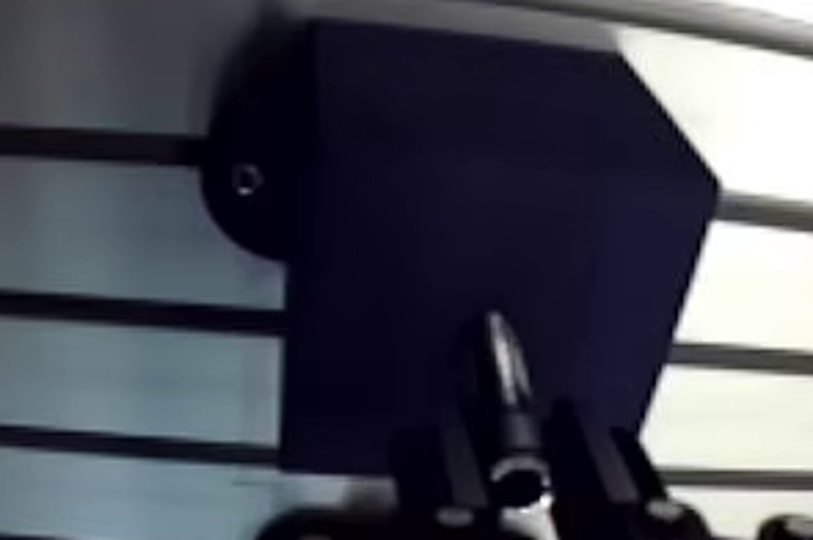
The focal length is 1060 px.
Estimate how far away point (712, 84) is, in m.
0.241
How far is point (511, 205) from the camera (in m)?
0.183
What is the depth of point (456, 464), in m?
0.155
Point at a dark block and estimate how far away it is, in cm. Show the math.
Location: (502, 194)
Endpoints: (286, 253), (709, 217)
Size in pixels = √((709 − 286)² + (253 − 217)²) = 425 px
True size ≈ 7.8 cm
Distance = focal length × true size / size in pixels = 1060 × 7.8 / 425 = 19.5 cm
